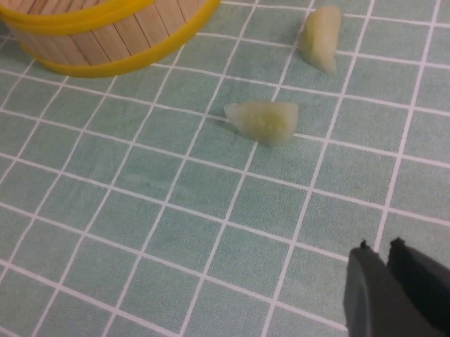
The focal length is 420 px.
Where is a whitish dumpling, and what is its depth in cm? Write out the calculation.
Pixel: (265, 120)
Opposite edges: (261, 101), (261, 143)
Span in pixels = 143 − 101 = 42 px
Physical span ≈ 3.0 cm
Distance = focal length × physical span / span in pixels = 420 × 3.0 / 42 = 30.0 cm
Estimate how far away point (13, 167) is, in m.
0.362
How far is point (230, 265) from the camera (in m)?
0.280
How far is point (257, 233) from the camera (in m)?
0.285
